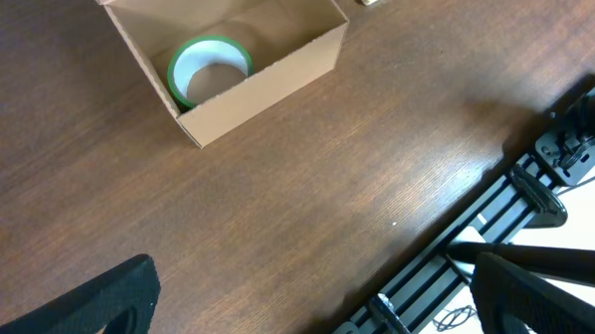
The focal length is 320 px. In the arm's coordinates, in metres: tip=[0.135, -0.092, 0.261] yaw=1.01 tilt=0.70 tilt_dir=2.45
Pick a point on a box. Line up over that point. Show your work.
Box: at (275, 12)
Spot straight below the gripper: (290, 243)
Error right in the picture ≈ -0.030 m
Error up in the picture ≈ 0.294 m
Picture right, in the arm's axes = (cos(yaw), sin(yaw)) = (cos(1.01), sin(1.01)) = (0.532, 0.847)
Picture up, in the arm's axes = (-sin(yaw), cos(yaw)) = (-0.847, 0.532)
Move = error right × picture right + error up × picture up = -0.030 × (0.532, 0.847) + 0.294 × (-0.847, 0.532) = (-0.265, 0.131) m
Target = tip + move = (0.135, -0.092) + (-0.265, 0.131) = (-0.130, 0.039) m
Distance to move = √((-0.265)² + 0.131²) = 0.296 m
Already lined up (within 0.02 m)? 0.296 ≥ 0.02, so no
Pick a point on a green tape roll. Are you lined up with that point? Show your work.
Green tape roll: at (209, 50)
Spot straight below the gripper: (290, 243)
Error right in the picture ≈ -0.100 m
Error up in the picture ≈ 0.214 m
Picture right, in the arm's axes = (cos(yaw), sin(yaw)) = (cos(1.01), sin(1.01)) = (0.532, 0.847)
Picture up, in the arm's axes = (-sin(yaw), cos(yaw)) = (-0.847, 0.532)
Move = error right × picture right + error up × picture up = -0.100 × (0.532, 0.847) + 0.214 × (-0.847, 0.532) = (-0.234, 0.029) m
Target = tip + move = (0.135, -0.092) + (-0.234, 0.029) = (-0.099, -0.063) m
Distance to move = √((-0.234)² + 0.029²) = 0.236 m
Lined up (within 0.02 m)? 0.236 ≥ 0.02, so no
